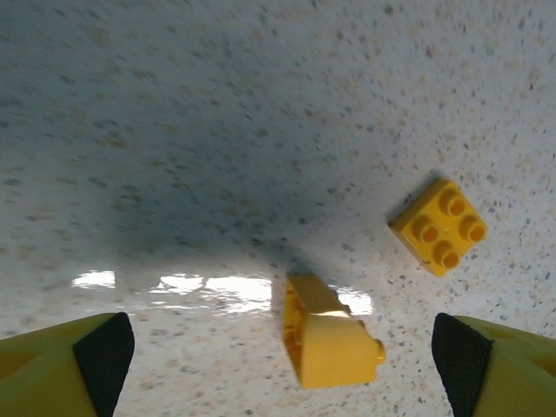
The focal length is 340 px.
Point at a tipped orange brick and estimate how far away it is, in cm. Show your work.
Location: (330, 340)
Opposite edges: (327, 287), (338, 384)
Span in the image = sqrt((338 - 327)^2 + (384 - 287)^2) = 98 px
Physical span: about 3.5 cm
Depth = focal length * physical span / span in the image = 340 * 3.5 / 98 = 12.1 cm
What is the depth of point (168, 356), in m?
0.14
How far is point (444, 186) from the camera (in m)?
0.14
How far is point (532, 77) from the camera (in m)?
0.15
